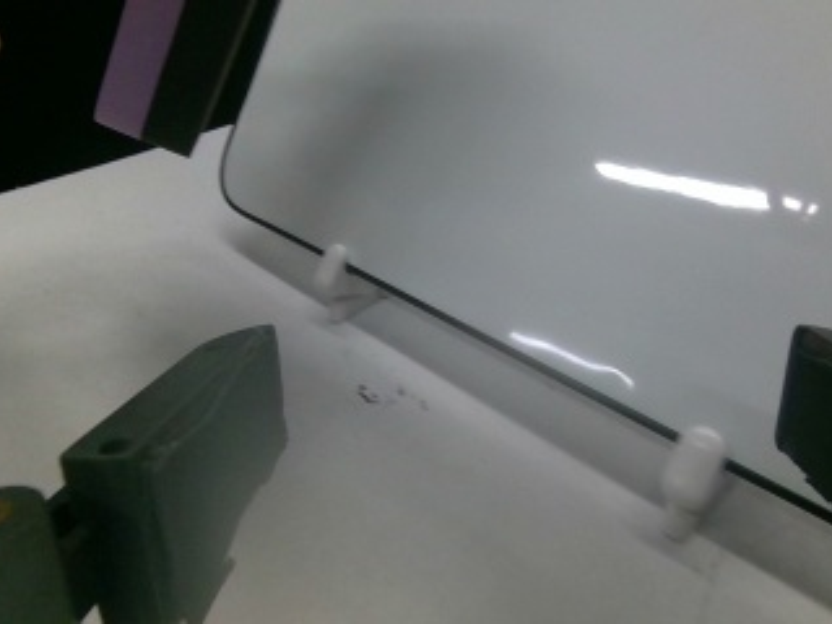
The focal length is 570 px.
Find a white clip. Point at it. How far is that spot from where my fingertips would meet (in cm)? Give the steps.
Where the fingertips would meet: pixel (524, 344), depth ≈ 11.2 cm
White clip: pixel (349, 295), depth ≈ 25.7 cm
Forward = object depth - fingertip depth = 25.7 - 11.2 = 14.5 cm
Right of the fingertips ≈ -6.8 cm
Down from the fingertips ≈ -1.4 cm
Distance = sqrt(forward^2 + right^2 + down^2) = sqrt(14.5^2 + (-6.8)^2 + (-1.4)^2) = 16.1 cm
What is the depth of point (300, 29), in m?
0.297
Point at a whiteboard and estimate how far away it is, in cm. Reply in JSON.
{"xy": [648, 180], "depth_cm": 17.8}
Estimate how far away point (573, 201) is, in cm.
19.2
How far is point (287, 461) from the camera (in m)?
0.198
